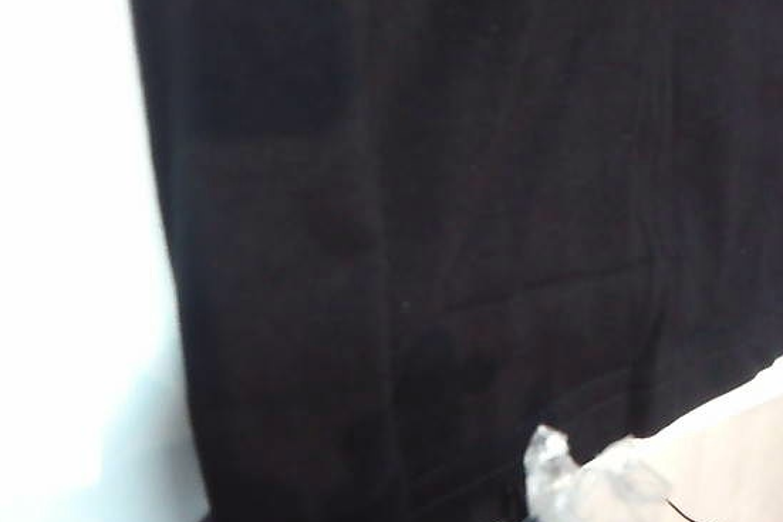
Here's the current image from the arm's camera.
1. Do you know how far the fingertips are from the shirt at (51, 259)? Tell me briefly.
The Euclidean distance from the gripper fingertips to the shirt at (51, 259) is 5.4 centimeters.
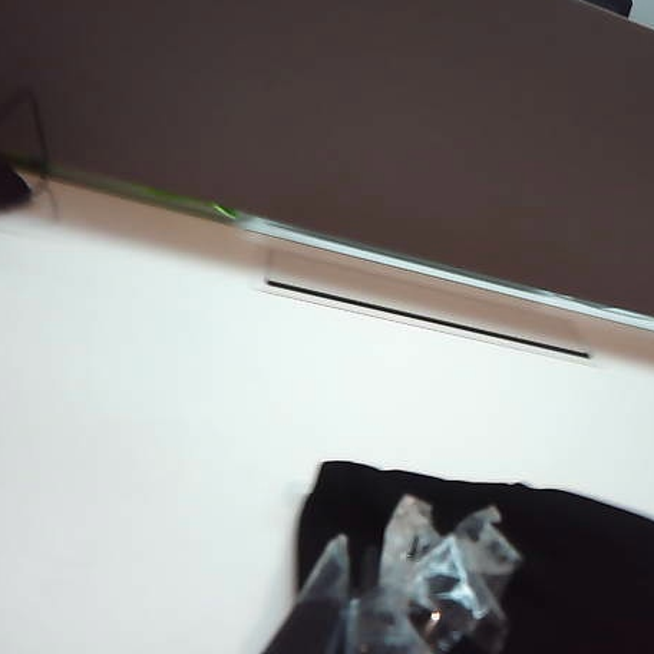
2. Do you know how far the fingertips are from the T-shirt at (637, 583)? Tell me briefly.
The Euclidean distance from the gripper fingertips to the T-shirt at (637, 583) is 37.7 centimeters.
